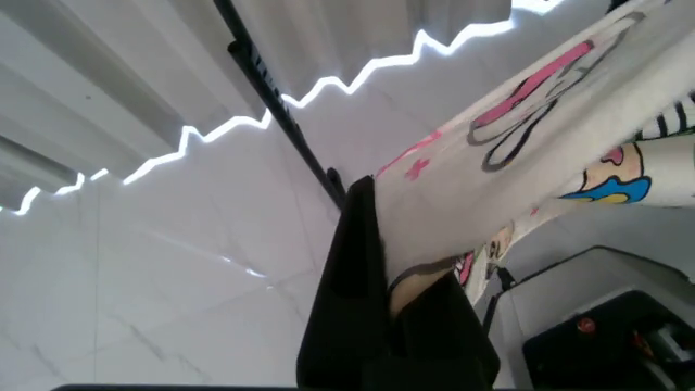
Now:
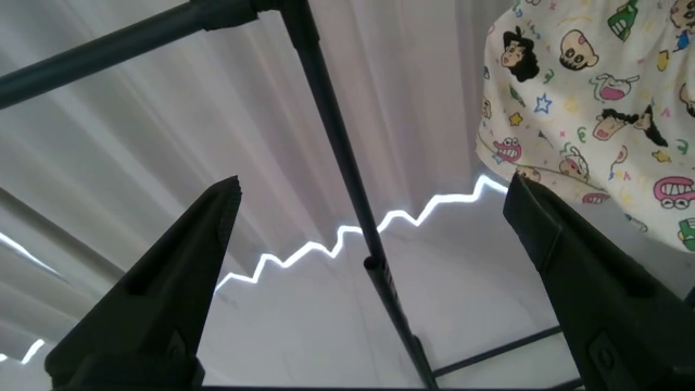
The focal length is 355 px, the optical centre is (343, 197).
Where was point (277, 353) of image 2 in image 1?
[210, 222]
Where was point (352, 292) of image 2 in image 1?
[282, 161]
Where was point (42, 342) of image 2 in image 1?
out of view
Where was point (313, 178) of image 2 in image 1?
[226, 33]
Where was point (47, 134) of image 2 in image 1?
out of view
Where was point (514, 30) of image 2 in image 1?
out of view
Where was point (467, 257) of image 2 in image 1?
[395, 122]
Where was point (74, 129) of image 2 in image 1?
out of view
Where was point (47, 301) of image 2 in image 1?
out of view
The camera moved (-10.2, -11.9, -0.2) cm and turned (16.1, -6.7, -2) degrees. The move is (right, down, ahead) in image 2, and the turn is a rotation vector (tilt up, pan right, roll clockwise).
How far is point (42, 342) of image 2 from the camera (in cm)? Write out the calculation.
Same point in image 1: out of view, so can't triangulate
Depth ≈ 141.6 cm
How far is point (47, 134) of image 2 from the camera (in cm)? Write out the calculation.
Same point in image 1: out of view, so can't triangulate
Depth ≈ 84.4 cm
